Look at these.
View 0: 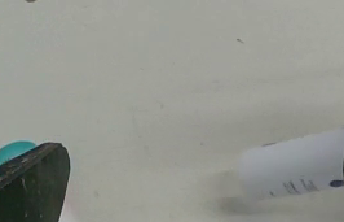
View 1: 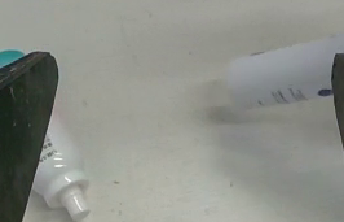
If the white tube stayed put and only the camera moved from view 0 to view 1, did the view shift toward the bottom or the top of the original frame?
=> the bottom
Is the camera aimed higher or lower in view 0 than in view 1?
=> higher
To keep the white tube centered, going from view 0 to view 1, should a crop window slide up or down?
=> up
